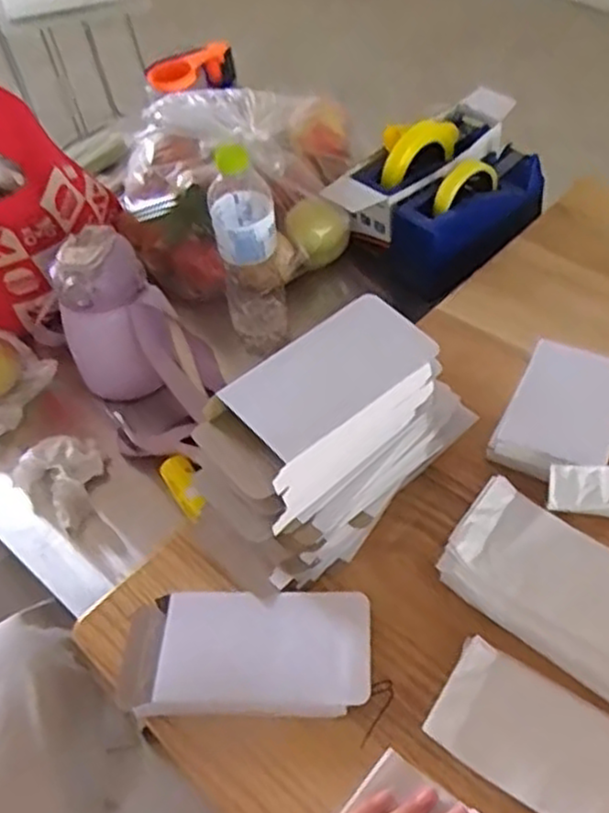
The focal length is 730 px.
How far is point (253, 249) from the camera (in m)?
0.76
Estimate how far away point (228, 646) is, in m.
0.54
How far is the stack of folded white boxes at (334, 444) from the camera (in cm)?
60.0
